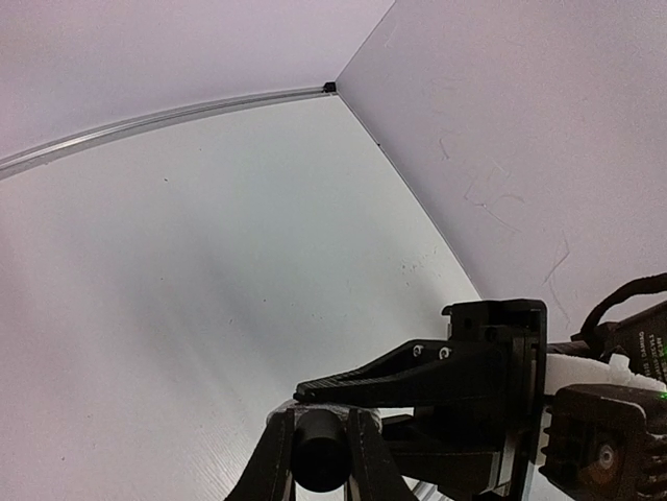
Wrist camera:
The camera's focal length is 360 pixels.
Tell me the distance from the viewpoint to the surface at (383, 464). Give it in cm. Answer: ~6.4 centimeters
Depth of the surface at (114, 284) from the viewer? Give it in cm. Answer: ~38.8 centimeters
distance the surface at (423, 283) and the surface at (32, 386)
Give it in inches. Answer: ~25.1 inches
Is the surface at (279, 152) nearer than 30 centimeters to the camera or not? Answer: no
